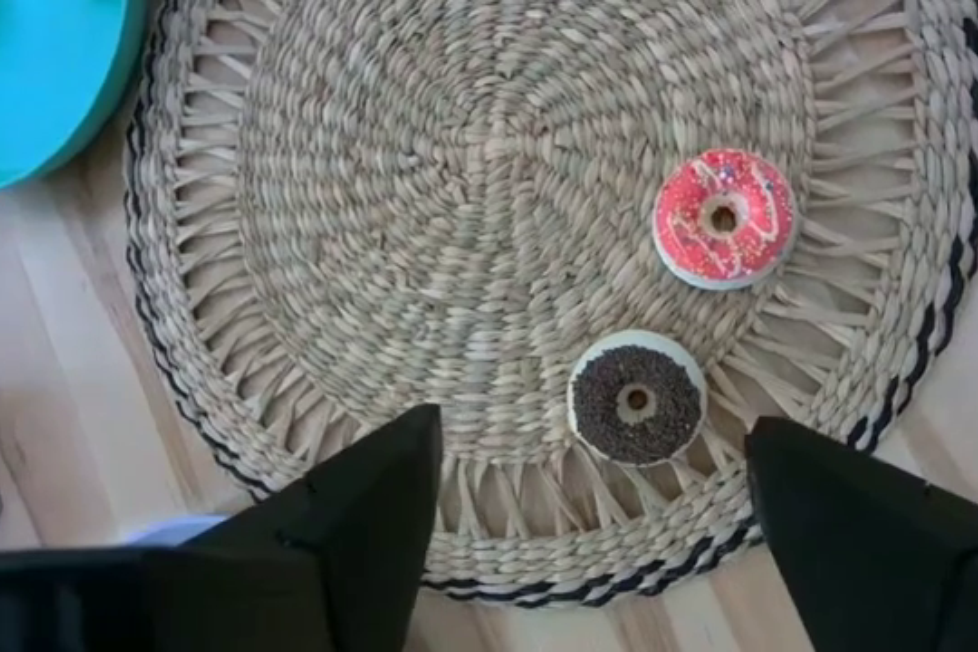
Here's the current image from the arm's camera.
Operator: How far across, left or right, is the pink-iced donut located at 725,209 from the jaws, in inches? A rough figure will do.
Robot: 2 inches to the right.
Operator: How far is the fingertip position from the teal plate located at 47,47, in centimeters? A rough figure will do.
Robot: 37 centimeters.
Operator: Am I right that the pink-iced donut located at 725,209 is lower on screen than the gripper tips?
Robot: No.
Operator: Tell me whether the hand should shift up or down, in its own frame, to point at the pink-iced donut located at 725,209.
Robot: Up.
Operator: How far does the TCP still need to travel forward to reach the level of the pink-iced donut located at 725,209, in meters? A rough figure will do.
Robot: 0.11 meters.
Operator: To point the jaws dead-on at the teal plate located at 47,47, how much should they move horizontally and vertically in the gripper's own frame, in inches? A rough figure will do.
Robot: 11 inches to the left, 4 inches up.
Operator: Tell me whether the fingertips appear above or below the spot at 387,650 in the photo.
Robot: Above.
